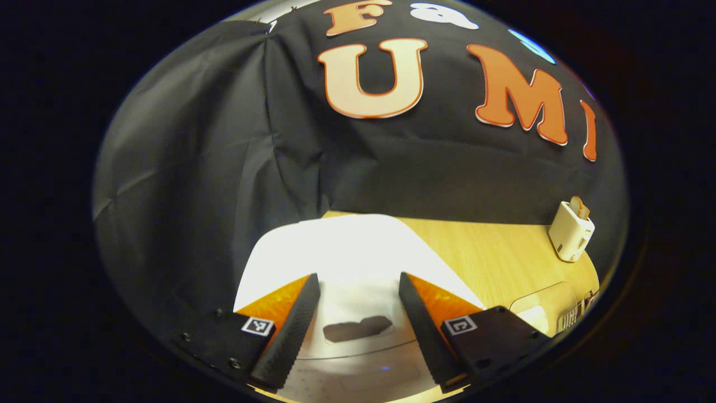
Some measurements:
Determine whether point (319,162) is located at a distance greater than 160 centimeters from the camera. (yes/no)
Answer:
no
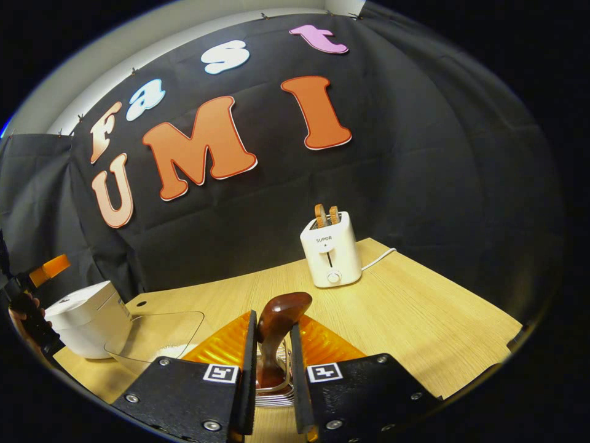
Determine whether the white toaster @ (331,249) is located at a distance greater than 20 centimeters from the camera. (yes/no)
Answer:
yes
